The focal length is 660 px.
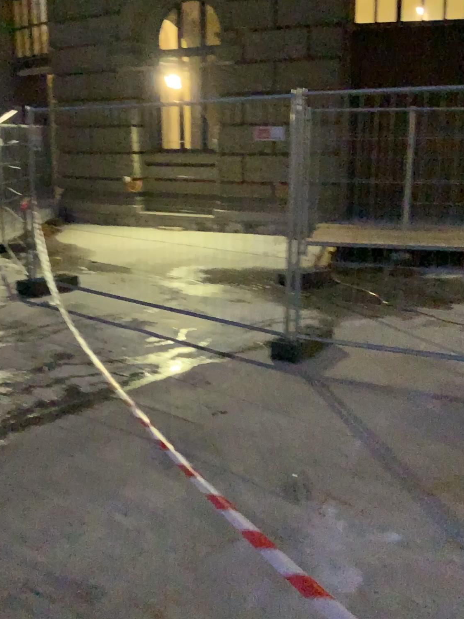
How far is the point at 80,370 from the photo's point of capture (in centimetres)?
467

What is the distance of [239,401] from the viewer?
13.7 ft

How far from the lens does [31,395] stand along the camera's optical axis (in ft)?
13.8

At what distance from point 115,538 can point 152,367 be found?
218cm

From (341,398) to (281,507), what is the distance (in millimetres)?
1394

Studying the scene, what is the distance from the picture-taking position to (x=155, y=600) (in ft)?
7.61

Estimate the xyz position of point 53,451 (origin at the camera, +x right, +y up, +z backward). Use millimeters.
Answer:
(-922, -729, -3442)

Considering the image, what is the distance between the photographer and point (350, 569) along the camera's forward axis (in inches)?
98.3

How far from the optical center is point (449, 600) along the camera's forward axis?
91.9 inches

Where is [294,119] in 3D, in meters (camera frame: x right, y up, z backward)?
(0.44, 1.34, -4.60)

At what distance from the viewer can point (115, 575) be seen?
2.45 meters

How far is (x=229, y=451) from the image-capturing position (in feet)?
11.4

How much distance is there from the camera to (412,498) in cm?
301

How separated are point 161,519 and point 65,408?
4.61 feet

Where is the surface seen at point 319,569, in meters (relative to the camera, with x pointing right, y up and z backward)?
(0.32, -0.96, -2.49)
